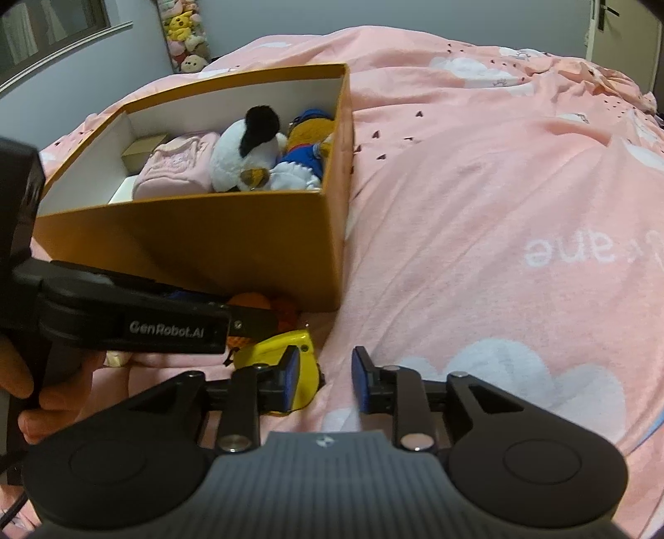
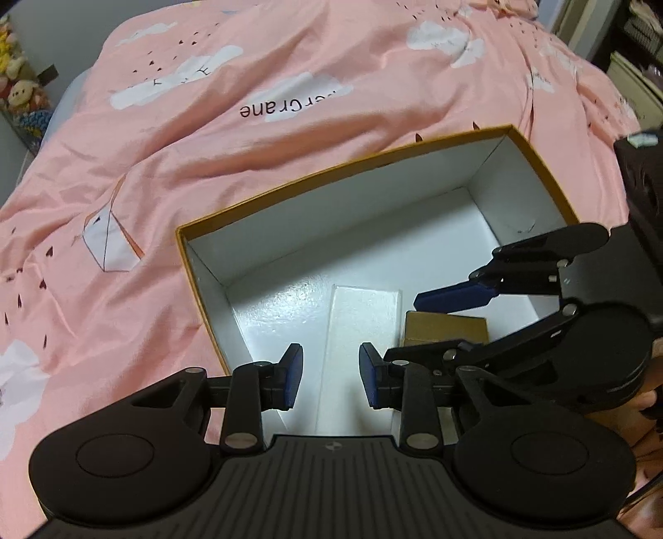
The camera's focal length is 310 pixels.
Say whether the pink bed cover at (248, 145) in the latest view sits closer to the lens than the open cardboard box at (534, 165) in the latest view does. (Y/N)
N
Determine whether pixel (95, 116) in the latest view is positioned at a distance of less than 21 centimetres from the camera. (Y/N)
N
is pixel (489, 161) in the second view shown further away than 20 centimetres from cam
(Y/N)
Y
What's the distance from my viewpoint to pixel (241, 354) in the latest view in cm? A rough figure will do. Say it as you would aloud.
twenty-two centimetres
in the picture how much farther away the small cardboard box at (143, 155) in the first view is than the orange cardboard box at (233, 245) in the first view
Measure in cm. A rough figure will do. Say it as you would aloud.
thirteen centimetres
